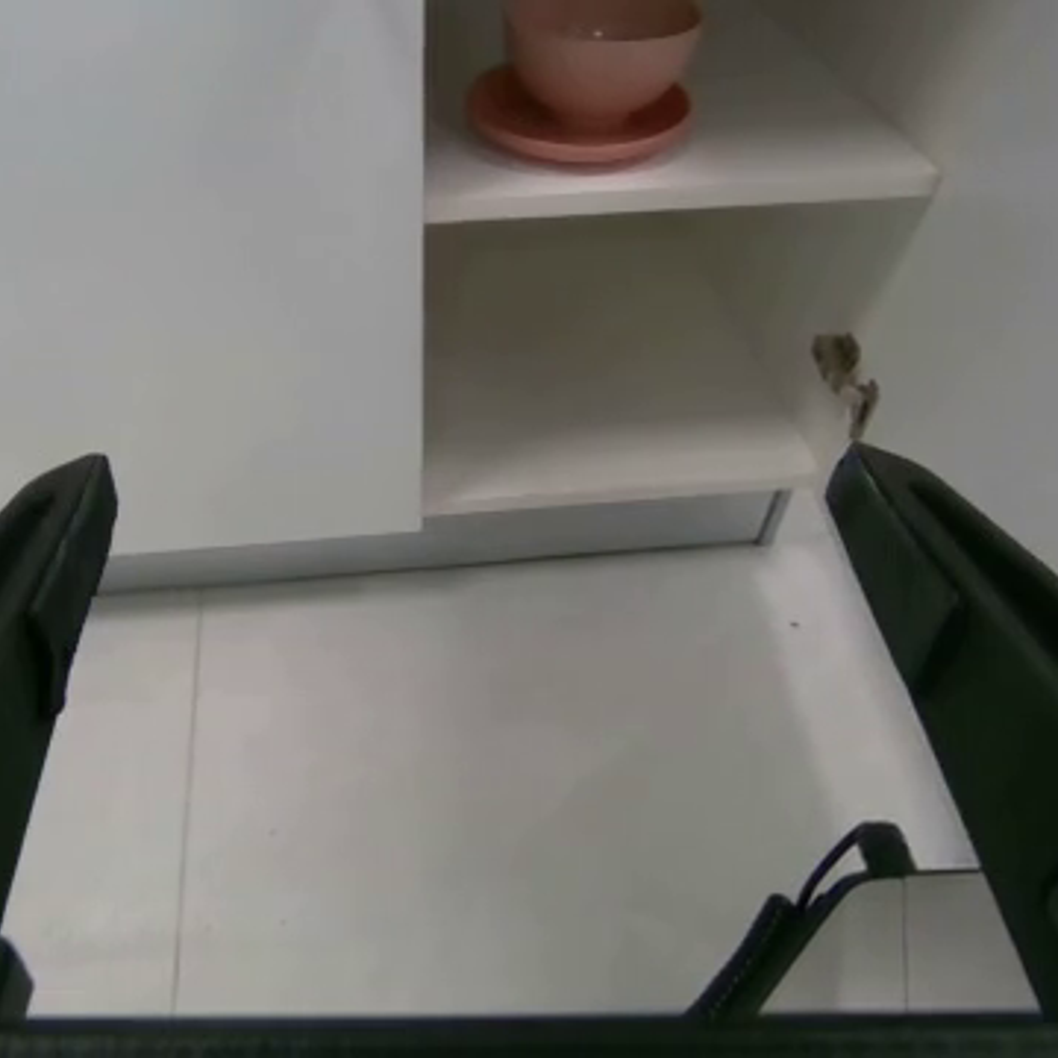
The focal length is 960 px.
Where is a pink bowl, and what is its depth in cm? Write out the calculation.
Pixel: (601, 54)
Edge pixels: (515, 66), (686, 66)
Apparent span = 686 − 515 = 171 px
Physical span ≈ 12.2 cm
Depth = focal length × physical span / apparent span = 960 × 12.2 / 171 = 68.5 cm
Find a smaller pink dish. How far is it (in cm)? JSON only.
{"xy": [515, 121], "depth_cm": 70.1}
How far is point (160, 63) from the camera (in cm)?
55.6
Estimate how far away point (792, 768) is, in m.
0.804
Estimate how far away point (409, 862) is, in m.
0.748
